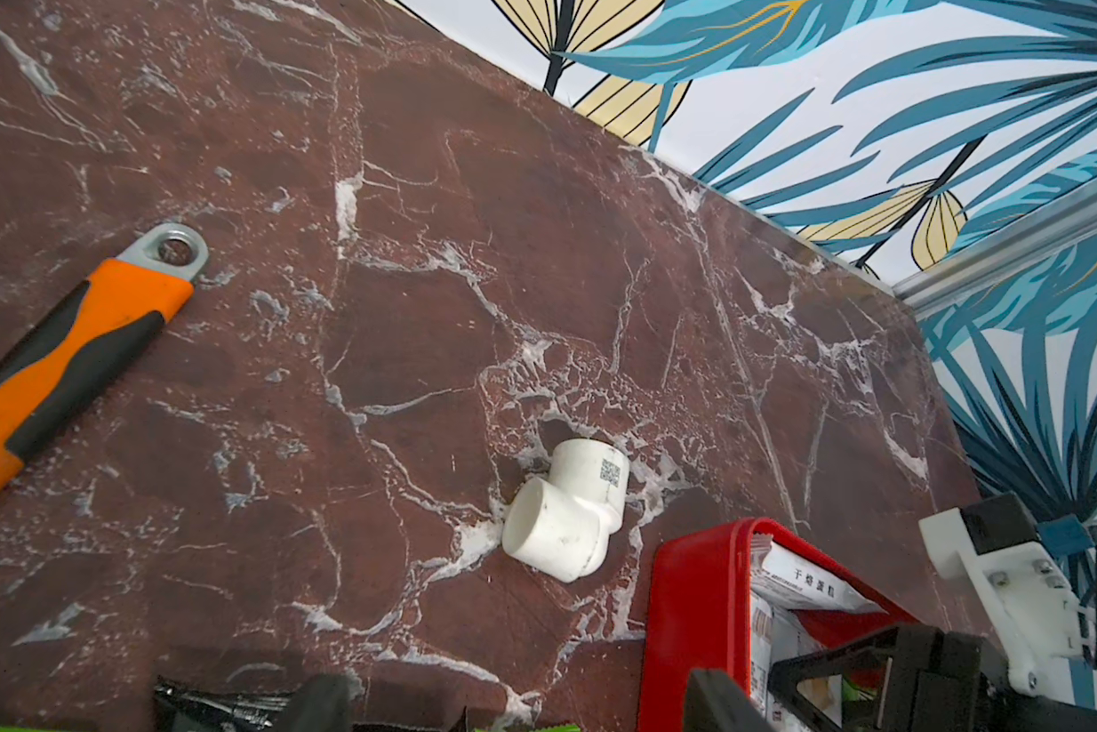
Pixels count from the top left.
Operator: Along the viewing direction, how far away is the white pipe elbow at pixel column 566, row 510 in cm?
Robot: ~25.6 centimetres.
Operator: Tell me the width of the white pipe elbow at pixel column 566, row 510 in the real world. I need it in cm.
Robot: ~4.6 centimetres.
